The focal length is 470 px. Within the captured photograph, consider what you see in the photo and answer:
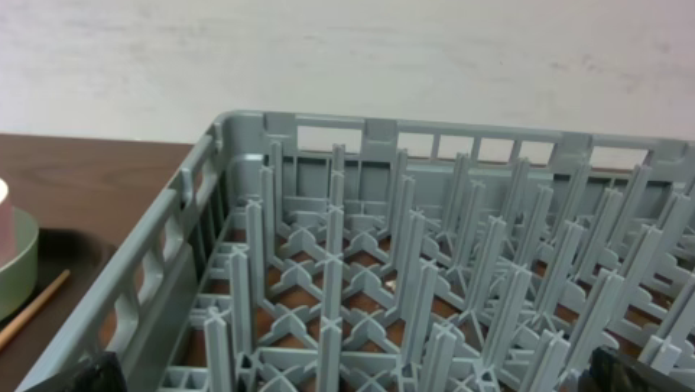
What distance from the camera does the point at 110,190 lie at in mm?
499

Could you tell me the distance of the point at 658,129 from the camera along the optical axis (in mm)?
605

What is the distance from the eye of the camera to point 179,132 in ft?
2.021

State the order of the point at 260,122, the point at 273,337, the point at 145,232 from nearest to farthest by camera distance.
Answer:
1. the point at 145,232
2. the point at 273,337
3. the point at 260,122

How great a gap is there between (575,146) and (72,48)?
0.575 m

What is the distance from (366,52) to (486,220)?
0.813ft

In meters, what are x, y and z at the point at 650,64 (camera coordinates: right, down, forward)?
(0.365, -0.158, 0.569)

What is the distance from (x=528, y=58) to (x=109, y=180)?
1.658 ft

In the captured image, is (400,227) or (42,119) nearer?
(400,227)

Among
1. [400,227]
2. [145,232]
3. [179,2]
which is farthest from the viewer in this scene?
[179,2]

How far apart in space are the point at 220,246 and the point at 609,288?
284 millimetres

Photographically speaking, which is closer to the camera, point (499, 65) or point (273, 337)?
point (273, 337)

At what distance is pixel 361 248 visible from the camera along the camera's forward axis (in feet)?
1.360

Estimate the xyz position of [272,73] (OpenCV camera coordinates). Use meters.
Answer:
(-0.092, -0.150, 0.581)

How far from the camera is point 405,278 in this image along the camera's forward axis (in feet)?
1.117

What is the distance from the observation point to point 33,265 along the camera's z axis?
0.331 metres

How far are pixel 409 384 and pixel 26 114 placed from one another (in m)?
0.599

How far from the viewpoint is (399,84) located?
58.5 cm

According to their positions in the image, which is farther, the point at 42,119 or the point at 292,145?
the point at 42,119

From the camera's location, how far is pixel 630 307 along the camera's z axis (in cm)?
37.4

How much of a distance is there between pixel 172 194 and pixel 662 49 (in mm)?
580

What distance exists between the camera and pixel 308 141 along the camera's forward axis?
50.0 centimetres

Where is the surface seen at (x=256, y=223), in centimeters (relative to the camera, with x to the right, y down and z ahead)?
(-6.1, 1.9, 31.4)
